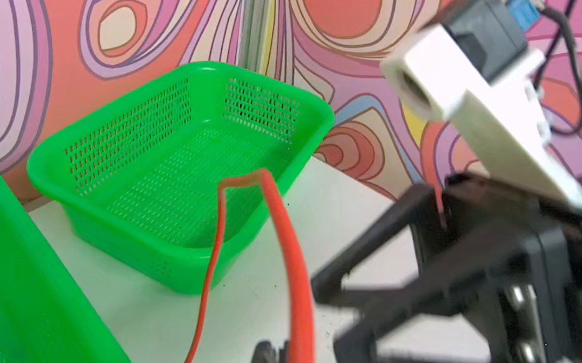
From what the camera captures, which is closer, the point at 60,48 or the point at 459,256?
the point at 459,256

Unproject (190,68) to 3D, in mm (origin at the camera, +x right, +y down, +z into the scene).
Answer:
(-165, -175, 658)

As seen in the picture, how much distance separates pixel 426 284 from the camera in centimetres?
17.4

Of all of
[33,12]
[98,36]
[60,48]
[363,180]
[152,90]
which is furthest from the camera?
[363,180]

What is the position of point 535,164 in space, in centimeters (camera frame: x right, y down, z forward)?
(9.6, -0.7, 17.0)

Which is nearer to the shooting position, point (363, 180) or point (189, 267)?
point (189, 267)

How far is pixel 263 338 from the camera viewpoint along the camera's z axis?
1.447ft

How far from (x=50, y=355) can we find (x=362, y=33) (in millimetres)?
551

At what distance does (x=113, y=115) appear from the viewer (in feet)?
1.756

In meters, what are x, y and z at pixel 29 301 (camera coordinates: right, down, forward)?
(-0.228, 0.096, 0.364)

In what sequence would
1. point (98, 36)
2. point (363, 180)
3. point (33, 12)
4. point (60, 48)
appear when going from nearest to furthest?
point (33, 12), point (60, 48), point (98, 36), point (363, 180)

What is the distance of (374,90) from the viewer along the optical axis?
670 mm

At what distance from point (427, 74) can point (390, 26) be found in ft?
1.624

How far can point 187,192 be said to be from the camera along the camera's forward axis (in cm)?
58.3

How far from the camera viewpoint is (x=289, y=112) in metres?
0.674

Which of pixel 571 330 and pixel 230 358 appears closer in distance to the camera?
pixel 571 330

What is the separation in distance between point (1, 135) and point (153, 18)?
0.245 m

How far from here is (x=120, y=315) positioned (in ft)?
1.413

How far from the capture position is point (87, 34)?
0.511 meters

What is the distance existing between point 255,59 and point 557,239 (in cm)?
67.7

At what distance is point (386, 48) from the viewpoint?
62.6 centimetres

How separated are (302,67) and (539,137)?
59.3 cm

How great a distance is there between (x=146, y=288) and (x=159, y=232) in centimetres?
7.9
